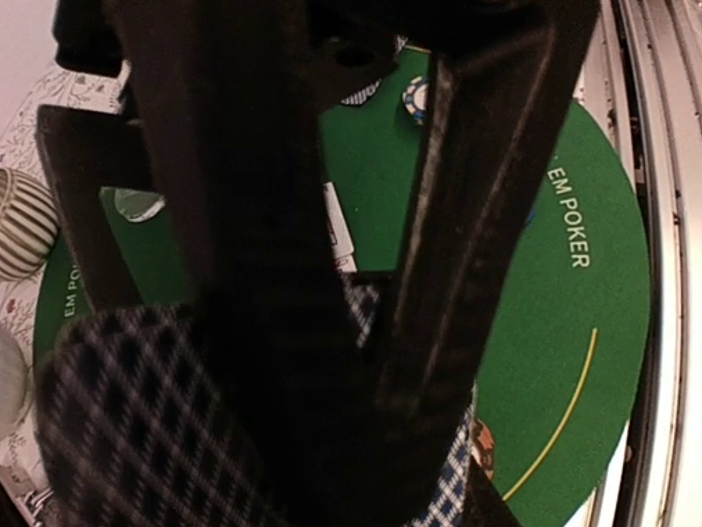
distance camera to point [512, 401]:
238 millimetres
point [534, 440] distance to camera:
226 millimetres
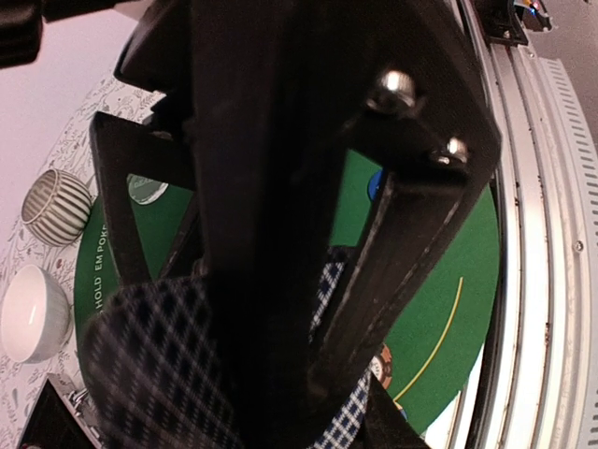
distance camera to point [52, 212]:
308 millimetres
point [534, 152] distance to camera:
260 millimetres
